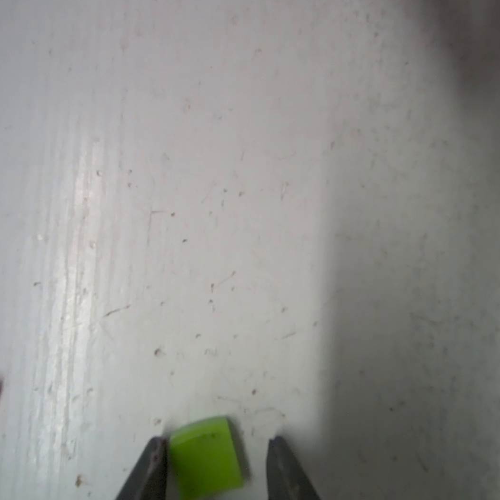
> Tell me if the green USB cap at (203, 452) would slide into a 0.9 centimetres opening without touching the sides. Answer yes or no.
No.
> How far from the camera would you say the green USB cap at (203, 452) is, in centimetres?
About 9.5 centimetres from the camera.
